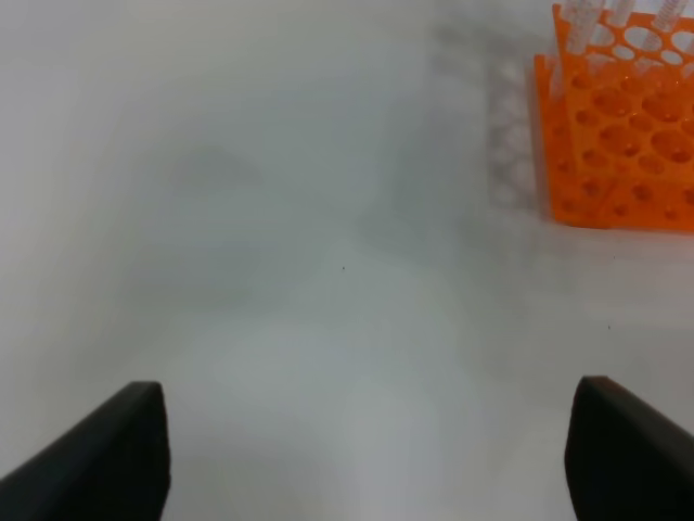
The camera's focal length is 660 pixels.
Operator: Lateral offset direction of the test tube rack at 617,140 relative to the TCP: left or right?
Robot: Looks like right.
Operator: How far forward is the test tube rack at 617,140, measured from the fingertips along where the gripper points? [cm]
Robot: The test tube rack at 617,140 is 34.7 cm ahead.
